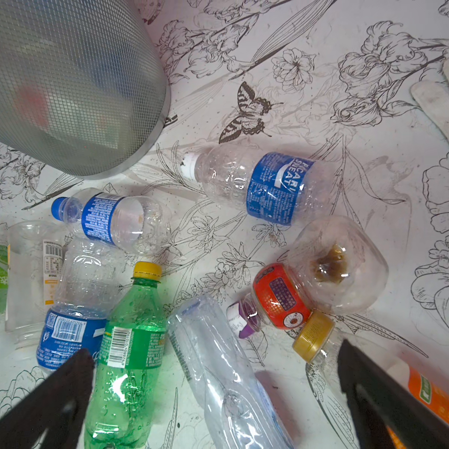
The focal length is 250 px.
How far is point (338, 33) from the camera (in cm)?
32.8
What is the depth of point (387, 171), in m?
0.270
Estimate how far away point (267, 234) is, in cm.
28.6
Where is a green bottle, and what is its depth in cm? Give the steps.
Position in the image: (118, 420)
Endpoints: (100, 352), (160, 362)
Size in the image = √((160 − 100)² + (362 − 352)²) = 61 px
Actual size ≈ 5.7 cm
Distance = focal length × actual size / size in the image = 250 × 5.7 / 61 = 23.4 cm
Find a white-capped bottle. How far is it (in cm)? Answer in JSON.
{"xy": [280, 186], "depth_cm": 23.2}
